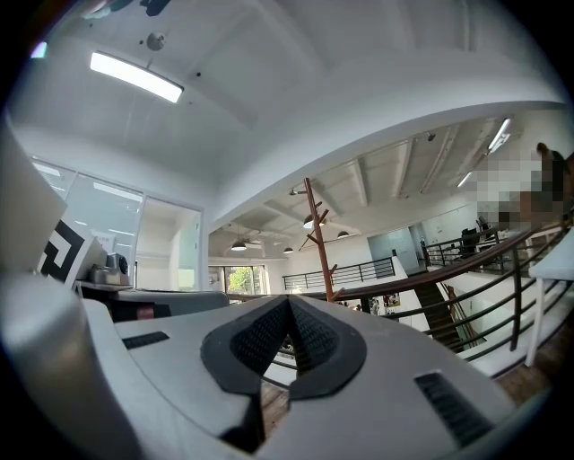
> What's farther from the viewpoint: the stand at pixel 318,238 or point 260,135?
point 260,135
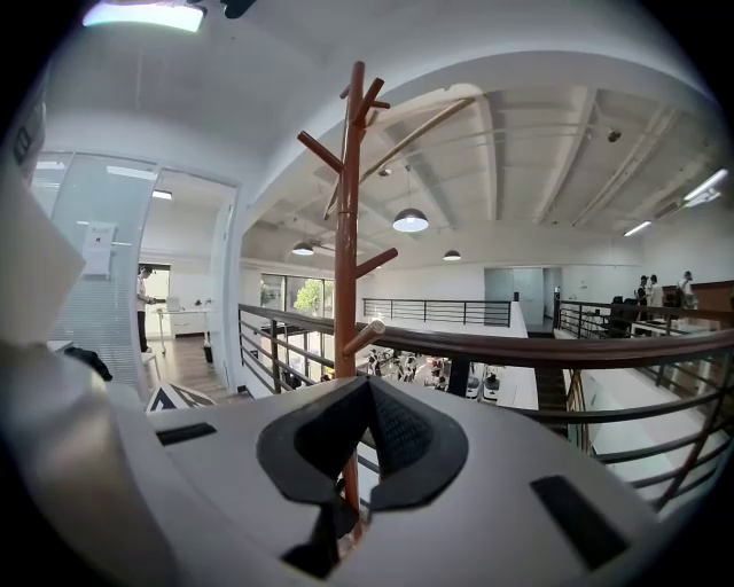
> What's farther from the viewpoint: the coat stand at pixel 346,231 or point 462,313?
point 462,313
